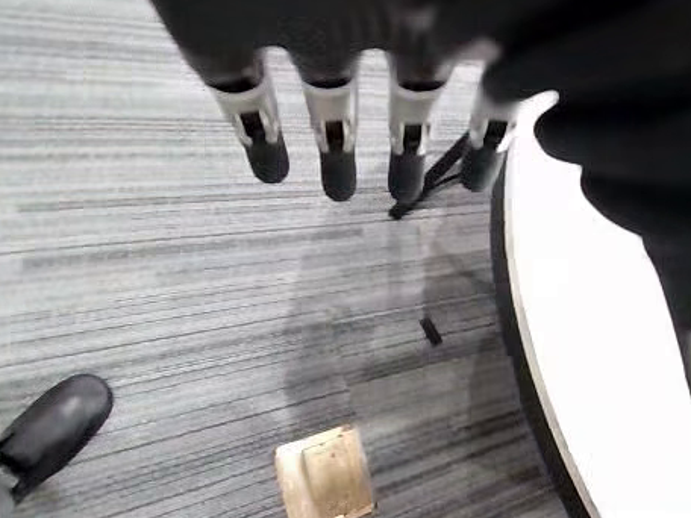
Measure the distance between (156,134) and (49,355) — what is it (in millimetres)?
301

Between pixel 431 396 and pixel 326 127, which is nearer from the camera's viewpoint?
pixel 326 127

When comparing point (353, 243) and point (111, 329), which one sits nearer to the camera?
point (111, 329)

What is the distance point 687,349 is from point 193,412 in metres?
0.55

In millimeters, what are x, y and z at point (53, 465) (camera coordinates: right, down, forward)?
(-289, 207, 470)

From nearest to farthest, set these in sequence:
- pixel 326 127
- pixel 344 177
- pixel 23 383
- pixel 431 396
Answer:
1. pixel 326 127
2. pixel 344 177
3. pixel 23 383
4. pixel 431 396

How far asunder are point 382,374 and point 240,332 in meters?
0.20

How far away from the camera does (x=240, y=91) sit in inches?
4.42

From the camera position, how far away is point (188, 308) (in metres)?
0.58

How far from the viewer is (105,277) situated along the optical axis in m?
0.57

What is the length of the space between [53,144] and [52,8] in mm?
195

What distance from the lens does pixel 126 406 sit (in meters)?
0.53

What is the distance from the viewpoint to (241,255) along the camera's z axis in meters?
0.62

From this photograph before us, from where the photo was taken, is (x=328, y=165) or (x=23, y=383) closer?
(x=328, y=165)

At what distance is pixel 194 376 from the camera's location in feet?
1.82

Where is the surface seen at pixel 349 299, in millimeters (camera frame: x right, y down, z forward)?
(6, 57, 637)

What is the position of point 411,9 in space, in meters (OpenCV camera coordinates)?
(0.010, -0.036, 0.069)

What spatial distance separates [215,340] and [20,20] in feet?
1.55

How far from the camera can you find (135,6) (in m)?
0.69

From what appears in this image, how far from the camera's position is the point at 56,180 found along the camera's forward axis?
0.59 m

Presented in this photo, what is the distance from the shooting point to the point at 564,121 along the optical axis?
73mm

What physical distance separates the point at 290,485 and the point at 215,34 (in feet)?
1.82

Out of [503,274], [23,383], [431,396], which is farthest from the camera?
[431,396]
